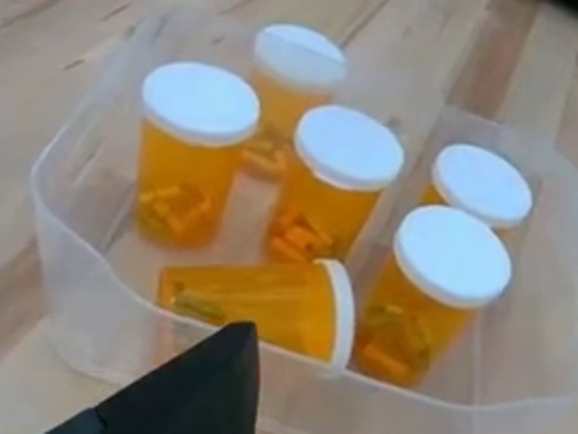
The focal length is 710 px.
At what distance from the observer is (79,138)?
0.343 metres

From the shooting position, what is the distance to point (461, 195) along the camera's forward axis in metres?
0.282

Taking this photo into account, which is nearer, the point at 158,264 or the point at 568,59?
the point at 158,264

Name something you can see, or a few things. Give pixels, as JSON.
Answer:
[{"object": "basket", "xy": [535, 406]}]

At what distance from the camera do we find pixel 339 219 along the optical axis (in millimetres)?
287

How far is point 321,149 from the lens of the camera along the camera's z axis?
0.275m

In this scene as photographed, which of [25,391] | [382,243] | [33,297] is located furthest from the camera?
[382,243]

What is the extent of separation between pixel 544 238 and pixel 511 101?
0.138m

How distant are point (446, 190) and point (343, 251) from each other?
0.053 meters

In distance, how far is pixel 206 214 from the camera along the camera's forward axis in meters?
0.303

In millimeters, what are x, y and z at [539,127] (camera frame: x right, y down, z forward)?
(174, -62, 476)

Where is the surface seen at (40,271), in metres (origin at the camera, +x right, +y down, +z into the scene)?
(-0.095, 0.021, 0.285)

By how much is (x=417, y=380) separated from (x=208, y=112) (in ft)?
0.453

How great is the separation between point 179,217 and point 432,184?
4.21 inches

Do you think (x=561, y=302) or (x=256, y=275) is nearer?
(x=256, y=275)

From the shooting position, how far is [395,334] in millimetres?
275

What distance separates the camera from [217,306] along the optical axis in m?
0.253

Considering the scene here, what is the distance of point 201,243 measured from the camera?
315mm
